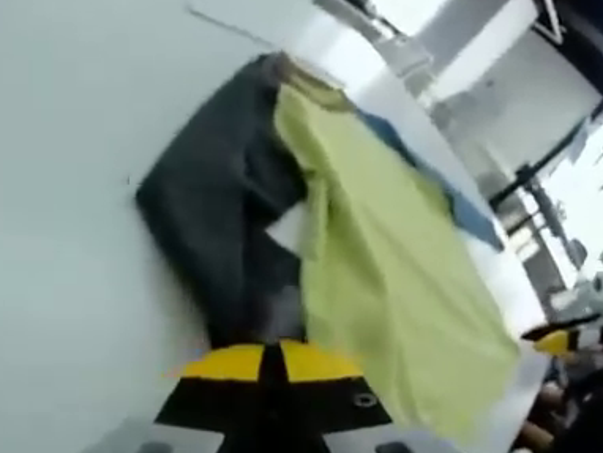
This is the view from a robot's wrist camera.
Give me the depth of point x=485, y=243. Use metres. 0.53
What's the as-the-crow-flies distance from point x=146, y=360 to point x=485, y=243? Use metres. 0.56
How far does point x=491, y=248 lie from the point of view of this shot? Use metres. 0.54
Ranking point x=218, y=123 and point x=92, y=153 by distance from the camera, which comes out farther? point x=218, y=123
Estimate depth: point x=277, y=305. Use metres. 0.17
